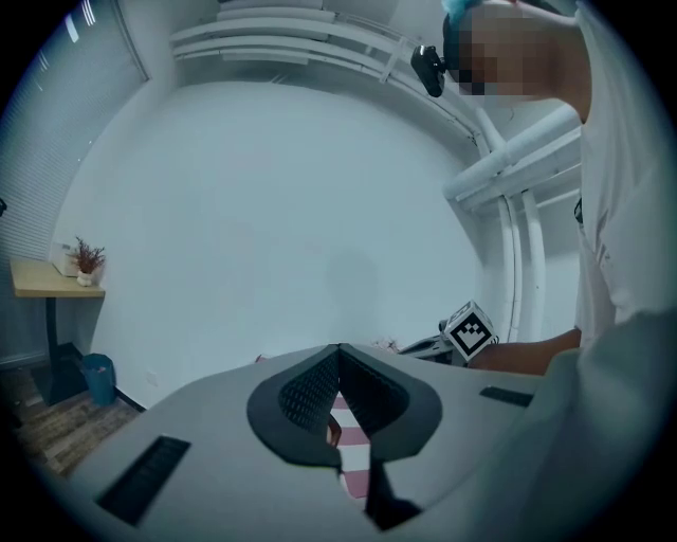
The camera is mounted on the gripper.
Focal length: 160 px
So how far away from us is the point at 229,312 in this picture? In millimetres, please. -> 638 millimetres
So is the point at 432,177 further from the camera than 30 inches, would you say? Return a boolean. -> true
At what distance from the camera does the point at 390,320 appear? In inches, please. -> 32.3 inches
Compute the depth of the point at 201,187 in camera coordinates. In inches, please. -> 25.4 inches
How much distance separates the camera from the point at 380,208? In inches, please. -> 34.4 inches
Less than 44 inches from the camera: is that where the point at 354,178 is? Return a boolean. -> true
